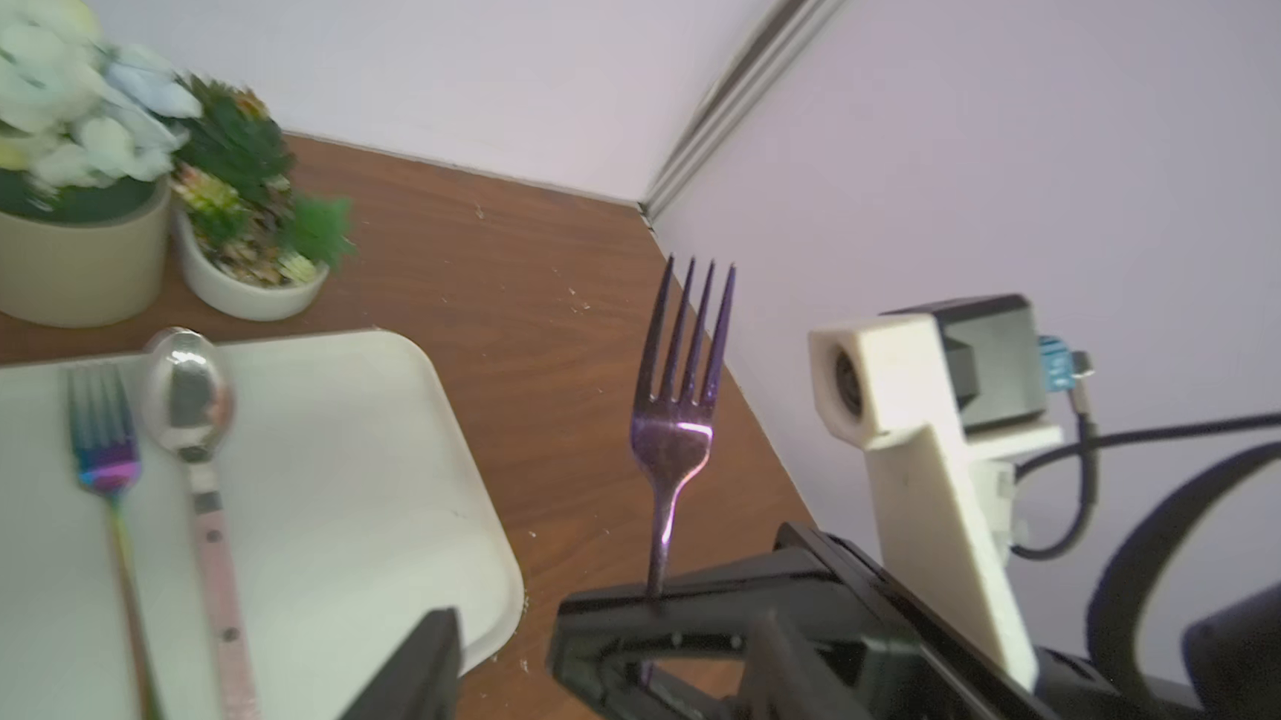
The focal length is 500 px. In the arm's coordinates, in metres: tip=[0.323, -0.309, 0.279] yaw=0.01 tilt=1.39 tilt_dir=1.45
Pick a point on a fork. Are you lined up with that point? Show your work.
Fork: at (676, 432)
Going straight down, the gripper lands: below the picture
Gap right in the picture ≈ 0.029 m
Gap up in the picture ≈ 0.055 m
Picture right, in the arm's axes = (cos(yaw), sin(yaw)) = (cos(0.01), sin(0.01)) = (1.000, 0.010)
Picture up, in the arm's axes = (-sin(yaw), cos(yaw)) = (-0.010, 1.000)
Move = gap right × picture right + gap up × picture up = 0.029 × (1.000, 0.010) + 0.055 × (-0.010, 1.000) = (0.028, 0.055) m
New position = tip + move = (0.323, -0.309) + (0.028, 0.055) = (0.351, -0.254) m
Distance to move = √(0.028² + 0.055²) = 0.062 m
Lined up (within 0.02 m)? 0.062 ≥ 0.02, so no
